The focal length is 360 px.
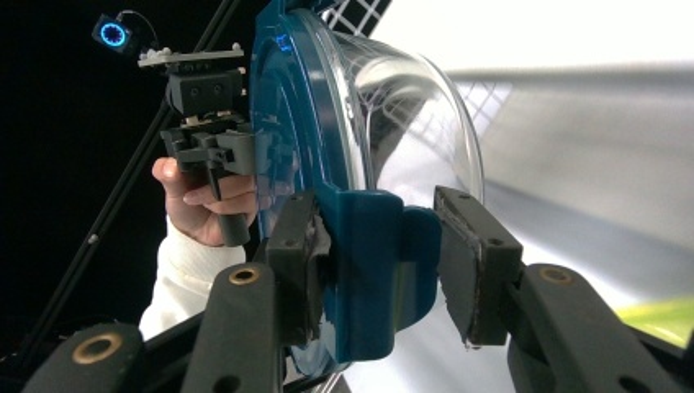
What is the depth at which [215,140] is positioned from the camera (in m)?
0.23

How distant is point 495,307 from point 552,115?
1.210 feet

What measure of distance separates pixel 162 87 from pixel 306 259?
1.14 metres

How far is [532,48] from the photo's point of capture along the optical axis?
439 mm

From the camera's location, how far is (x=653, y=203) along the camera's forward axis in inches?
10.39

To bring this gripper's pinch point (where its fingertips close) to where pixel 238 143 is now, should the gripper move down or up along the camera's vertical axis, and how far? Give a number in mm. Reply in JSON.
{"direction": "up", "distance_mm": 38}

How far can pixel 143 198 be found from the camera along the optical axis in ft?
3.55

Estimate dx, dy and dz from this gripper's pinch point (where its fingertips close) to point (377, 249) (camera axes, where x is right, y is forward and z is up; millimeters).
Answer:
(-2, -29, -6)

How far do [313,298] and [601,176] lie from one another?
0.32 m

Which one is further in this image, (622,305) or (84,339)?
(622,305)

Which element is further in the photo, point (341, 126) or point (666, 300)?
point (666, 300)

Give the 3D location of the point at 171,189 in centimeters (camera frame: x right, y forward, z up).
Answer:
(-14.6, 29.5, 0.6)

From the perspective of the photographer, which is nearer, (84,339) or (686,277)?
(84,339)

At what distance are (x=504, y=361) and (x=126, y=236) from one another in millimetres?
1133

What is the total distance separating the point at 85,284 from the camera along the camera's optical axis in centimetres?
108.7

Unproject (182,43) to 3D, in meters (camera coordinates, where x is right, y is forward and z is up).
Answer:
(-0.471, 1.016, 0.439)

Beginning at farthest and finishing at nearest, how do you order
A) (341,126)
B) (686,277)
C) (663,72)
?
(663,72) → (686,277) → (341,126)

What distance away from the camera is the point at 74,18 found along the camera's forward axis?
36.03 inches

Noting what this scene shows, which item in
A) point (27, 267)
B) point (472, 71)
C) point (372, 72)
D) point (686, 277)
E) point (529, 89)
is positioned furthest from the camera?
point (27, 267)

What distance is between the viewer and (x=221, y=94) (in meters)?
0.29

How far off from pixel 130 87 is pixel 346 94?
1.13m

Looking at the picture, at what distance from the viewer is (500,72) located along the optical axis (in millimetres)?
470

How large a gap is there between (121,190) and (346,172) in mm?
1162

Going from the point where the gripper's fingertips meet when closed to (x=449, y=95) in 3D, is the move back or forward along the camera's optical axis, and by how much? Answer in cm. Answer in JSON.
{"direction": "forward", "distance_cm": 5.2}

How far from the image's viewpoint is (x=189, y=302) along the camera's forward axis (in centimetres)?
36.7

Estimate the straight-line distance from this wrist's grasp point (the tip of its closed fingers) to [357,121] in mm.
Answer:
31

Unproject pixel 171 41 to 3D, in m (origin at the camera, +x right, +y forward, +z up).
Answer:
(-0.499, 1.006, 0.439)
